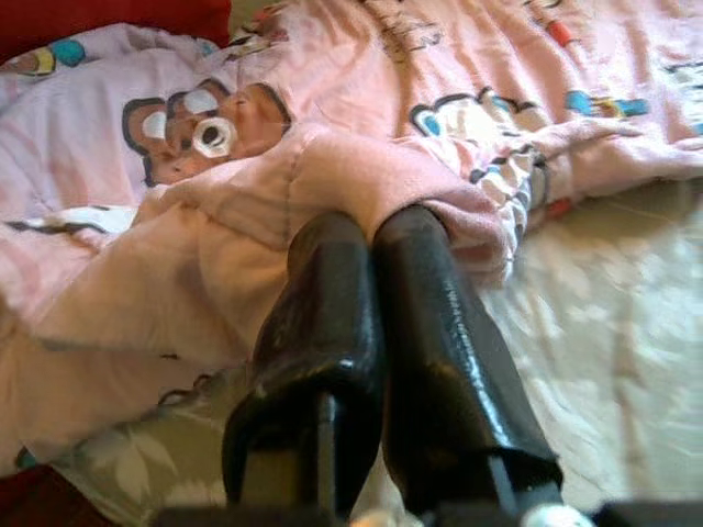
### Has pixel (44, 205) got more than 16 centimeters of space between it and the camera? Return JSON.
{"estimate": true}

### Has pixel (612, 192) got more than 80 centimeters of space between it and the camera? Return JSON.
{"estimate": false}

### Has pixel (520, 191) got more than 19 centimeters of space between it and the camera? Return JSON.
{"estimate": true}

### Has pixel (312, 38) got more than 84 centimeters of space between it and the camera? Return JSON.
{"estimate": false}

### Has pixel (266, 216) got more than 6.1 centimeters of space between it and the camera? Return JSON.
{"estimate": true}

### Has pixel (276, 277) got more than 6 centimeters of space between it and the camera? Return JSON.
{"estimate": true}

